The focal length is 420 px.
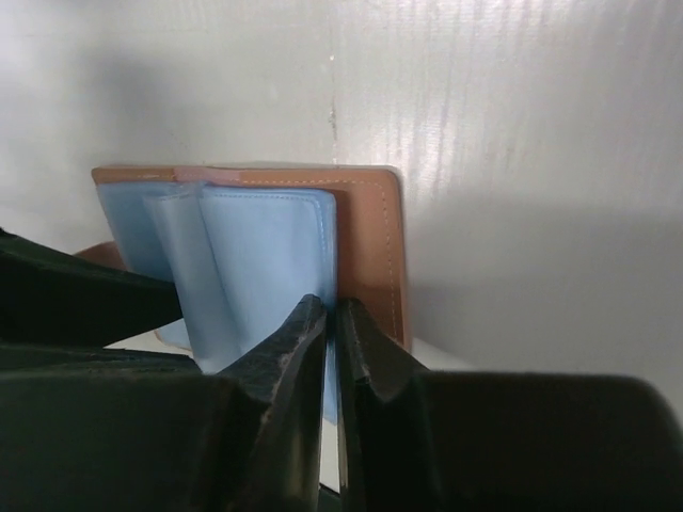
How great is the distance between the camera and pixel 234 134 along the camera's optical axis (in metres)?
0.15

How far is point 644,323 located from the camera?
10.7cm

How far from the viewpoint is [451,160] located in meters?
0.12

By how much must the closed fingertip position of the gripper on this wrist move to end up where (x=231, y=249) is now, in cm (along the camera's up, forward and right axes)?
(2.0, 1.2, -3.9)

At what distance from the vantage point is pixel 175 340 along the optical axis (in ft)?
0.76

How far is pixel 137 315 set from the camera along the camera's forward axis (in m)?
0.20

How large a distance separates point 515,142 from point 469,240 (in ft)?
0.10

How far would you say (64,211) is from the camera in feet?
0.79

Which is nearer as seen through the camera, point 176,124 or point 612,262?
point 612,262

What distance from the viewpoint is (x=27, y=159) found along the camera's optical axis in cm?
23.8

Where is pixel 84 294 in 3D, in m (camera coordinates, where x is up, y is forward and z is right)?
(-0.018, 0.182, -0.111)

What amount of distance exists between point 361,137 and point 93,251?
0.18 meters

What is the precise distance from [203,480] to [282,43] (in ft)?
0.41

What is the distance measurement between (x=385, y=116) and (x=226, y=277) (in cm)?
9.4

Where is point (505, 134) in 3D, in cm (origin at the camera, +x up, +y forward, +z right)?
(3.0, 10.5, 4.2)

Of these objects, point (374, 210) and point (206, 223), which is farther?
point (206, 223)

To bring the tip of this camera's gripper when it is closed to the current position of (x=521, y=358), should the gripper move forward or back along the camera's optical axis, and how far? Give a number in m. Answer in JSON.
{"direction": "back", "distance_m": 0.021}

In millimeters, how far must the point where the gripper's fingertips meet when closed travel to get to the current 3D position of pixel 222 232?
51

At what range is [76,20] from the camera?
169 mm

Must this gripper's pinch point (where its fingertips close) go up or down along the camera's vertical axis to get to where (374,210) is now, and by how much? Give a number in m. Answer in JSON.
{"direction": "up", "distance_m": 0.032}

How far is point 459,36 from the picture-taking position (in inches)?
3.98

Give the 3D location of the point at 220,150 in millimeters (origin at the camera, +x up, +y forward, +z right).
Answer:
(38, 158, -45)

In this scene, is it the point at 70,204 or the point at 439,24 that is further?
the point at 70,204

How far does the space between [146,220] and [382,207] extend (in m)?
0.11

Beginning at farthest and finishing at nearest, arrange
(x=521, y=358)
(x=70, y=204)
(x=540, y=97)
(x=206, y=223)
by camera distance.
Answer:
1. (x=70, y=204)
2. (x=206, y=223)
3. (x=521, y=358)
4. (x=540, y=97)

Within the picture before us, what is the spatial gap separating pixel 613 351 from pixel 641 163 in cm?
5.2

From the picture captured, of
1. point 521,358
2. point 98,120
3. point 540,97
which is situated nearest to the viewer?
point 540,97
